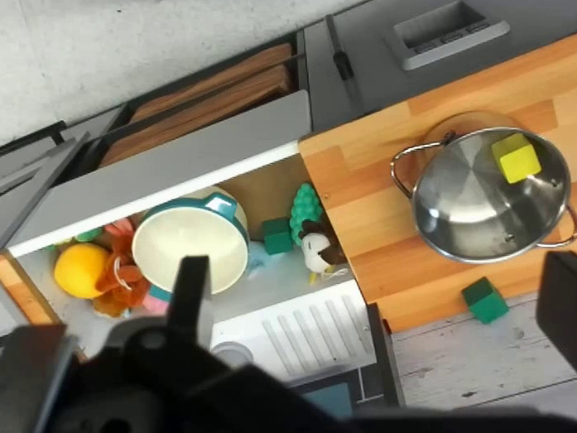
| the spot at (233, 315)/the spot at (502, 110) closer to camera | the spot at (502, 110) |
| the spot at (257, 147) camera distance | 24.0 inches |
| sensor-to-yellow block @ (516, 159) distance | 21.3 inches |
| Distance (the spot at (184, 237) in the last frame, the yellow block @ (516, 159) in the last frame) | 13.7 inches |
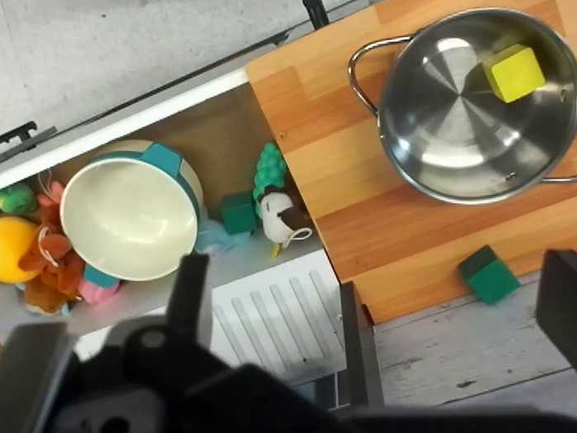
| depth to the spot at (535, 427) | 3.6 inches |
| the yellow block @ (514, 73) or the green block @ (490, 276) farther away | the green block |
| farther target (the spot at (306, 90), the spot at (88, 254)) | the spot at (88, 254) |
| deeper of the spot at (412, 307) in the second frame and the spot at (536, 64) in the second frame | the spot at (412, 307) in the second frame |
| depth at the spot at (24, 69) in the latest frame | 42.4 inches |
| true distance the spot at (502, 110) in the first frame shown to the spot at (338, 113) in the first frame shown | 6.0 inches |
